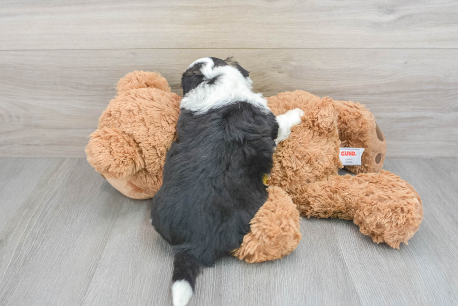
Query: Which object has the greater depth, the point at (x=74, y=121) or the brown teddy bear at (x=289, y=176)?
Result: the point at (x=74, y=121)
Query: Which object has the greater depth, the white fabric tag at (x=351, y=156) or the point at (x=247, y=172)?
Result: the white fabric tag at (x=351, y=156)
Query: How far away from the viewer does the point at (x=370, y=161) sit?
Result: 62.8 cm
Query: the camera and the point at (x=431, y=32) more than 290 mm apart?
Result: yes
